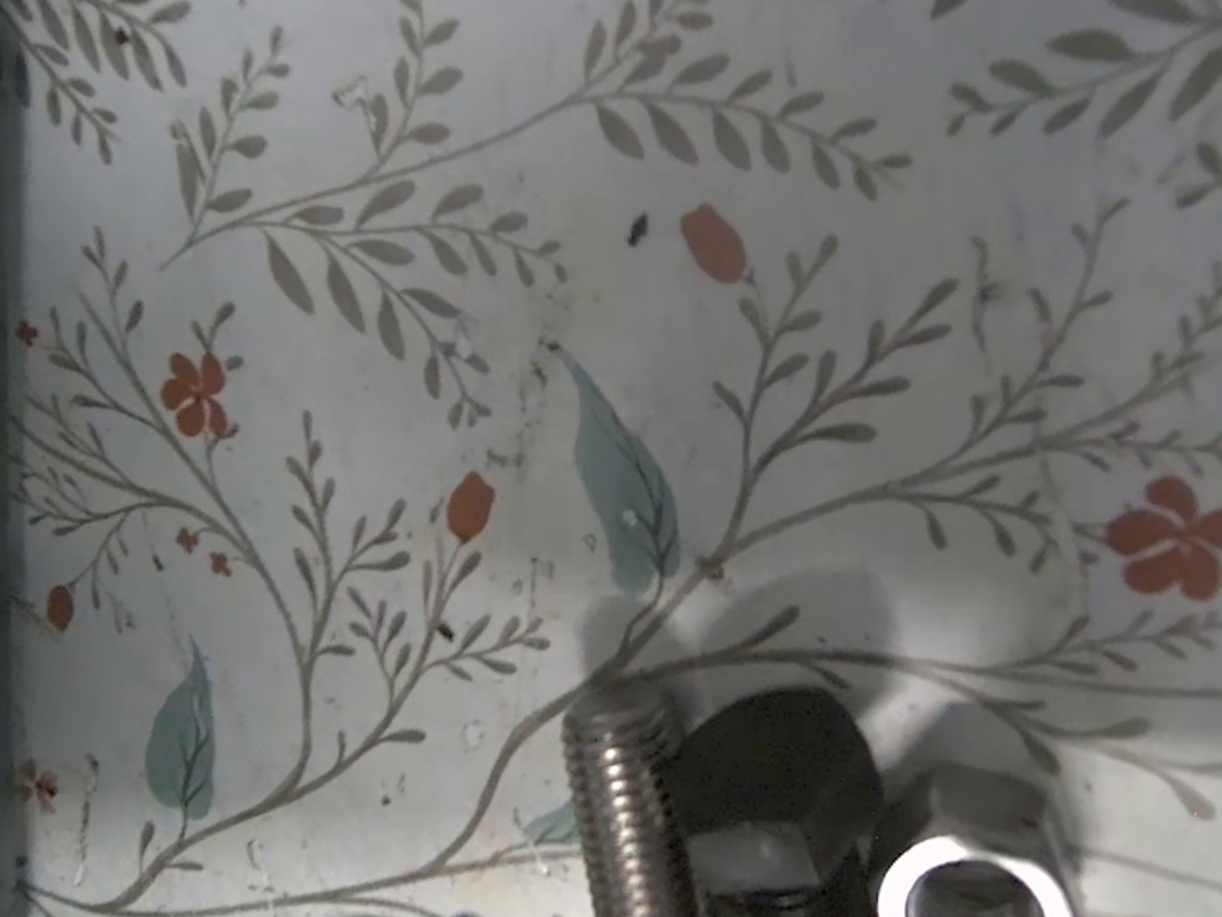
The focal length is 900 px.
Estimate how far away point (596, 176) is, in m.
0.113
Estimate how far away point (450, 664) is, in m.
0.136
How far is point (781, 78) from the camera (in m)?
0.105
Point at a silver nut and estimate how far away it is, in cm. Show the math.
Position in the image: (963, 850)
Opposite edges: (874, 879), (1066, 877)
Size in the image = √((1066 − 874)² + (879 − 877)²) = 192 px
Physical size ≈ 2.3 cm
Depth = focal length × physical size / size in the image = 900 × 2.3 / 192 = 10.8 cm
